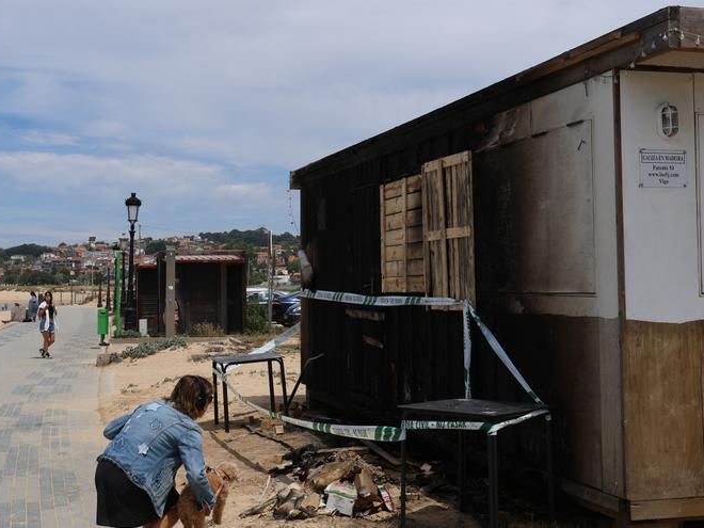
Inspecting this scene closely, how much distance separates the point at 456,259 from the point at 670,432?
7.88 ft

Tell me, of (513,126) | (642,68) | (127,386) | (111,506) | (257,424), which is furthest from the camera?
(127,386)

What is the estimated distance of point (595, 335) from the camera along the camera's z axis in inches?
199

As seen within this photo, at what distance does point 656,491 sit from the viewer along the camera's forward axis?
4806 mm

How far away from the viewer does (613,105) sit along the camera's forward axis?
4.90m

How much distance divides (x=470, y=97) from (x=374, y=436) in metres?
2.85

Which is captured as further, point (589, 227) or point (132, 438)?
point (589, 227)

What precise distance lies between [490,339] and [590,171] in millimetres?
1579

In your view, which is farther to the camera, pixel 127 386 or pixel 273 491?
pixel 127 386

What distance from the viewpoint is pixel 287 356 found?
18.2m

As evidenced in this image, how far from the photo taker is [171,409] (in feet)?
14.3

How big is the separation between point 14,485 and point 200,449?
12.3 ft

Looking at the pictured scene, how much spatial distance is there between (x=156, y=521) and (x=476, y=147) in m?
3.81

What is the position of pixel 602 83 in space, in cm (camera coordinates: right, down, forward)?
(159, -114, 499)

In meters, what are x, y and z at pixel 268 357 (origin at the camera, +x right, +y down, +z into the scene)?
(-1.01, 1.13, 9.48)

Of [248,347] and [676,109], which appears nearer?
[676,109]

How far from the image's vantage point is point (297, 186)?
37.2 feet

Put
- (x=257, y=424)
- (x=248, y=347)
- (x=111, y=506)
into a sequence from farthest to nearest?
(x=248, y=347), (x=257, y=424), (x=111, y=506)

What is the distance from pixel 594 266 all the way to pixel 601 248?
0.44 feet

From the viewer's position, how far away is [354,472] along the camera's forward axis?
20.6 ft

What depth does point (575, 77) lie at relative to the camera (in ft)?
17.2

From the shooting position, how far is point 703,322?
16.2 feet

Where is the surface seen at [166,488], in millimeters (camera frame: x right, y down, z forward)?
(-1007, 1219, 4287)
